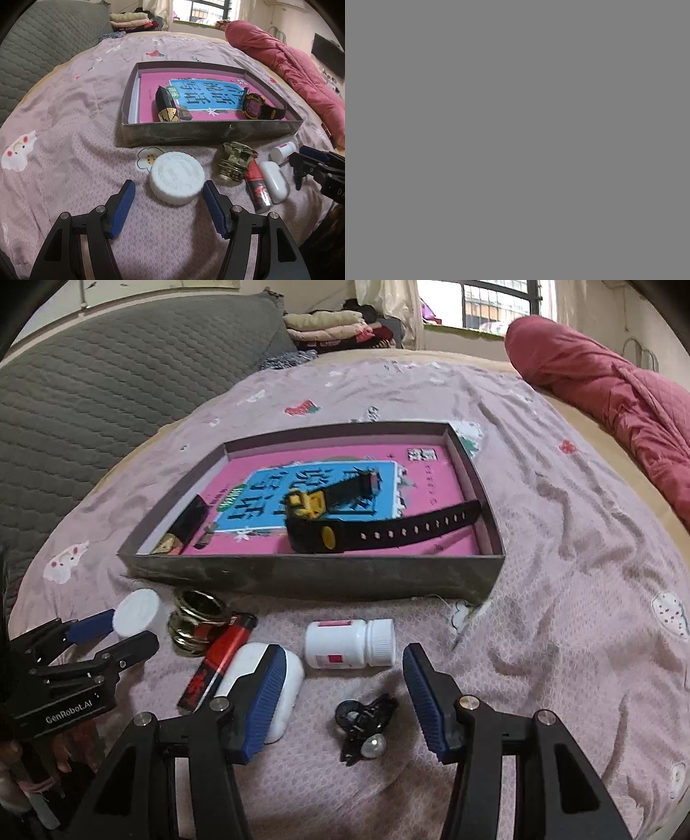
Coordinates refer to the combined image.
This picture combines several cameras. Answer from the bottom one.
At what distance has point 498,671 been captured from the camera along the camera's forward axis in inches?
4.75

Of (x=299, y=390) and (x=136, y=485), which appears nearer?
(x=136, y=485)

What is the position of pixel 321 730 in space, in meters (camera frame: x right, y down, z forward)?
(-0.013, 0.087, 0.121)

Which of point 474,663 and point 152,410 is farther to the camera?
point 152,410

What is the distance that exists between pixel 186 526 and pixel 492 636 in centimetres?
25.8

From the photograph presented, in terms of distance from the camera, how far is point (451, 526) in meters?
0.164

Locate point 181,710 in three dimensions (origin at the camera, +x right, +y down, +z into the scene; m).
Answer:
(-0.099, 0.088, 0.125)

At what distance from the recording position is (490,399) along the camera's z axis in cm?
42.9

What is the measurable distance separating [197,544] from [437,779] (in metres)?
0.252

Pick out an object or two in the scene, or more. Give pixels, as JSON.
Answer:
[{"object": "pink book", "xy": [438, 545]}]

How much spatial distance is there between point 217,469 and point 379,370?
614mm

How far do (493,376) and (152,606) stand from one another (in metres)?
0.945

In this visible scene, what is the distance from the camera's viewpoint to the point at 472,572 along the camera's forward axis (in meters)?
0.136

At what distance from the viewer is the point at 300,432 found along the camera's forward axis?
32.1 cm

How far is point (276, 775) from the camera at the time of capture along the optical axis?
0.102 metres

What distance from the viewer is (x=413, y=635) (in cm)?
14.8

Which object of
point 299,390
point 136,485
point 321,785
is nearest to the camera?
point 321,785

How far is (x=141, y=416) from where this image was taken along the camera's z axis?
0.580 meters
